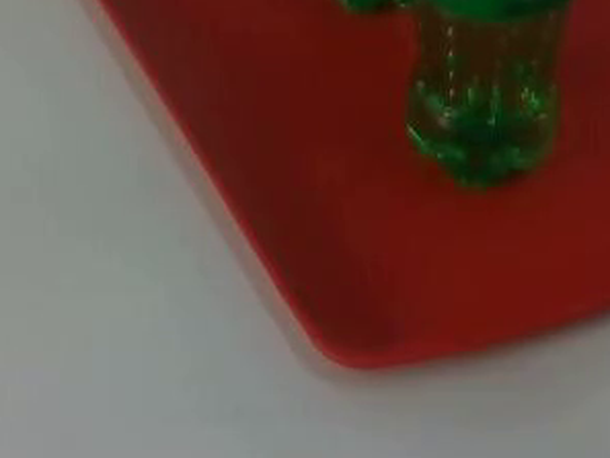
> Is the point at x=584, y=261 nearer to the point the photo was taken from than the point at x=409, y=58?
yes
> I need to know: is the tray @ x=220, y=85 nearer the camera than the point at x=372, y=350 is?
no
> the depth at the point at x=5, y=74, in inches?
22.5
> depth from camera for the point at x=177, y=268
(in inches)
19.5
> From this vantage point, how far off is the point at x=403, y=58, in inches?
22.2
> camera to the point at x=463, y=452 distance pls
(in inches)
17.3
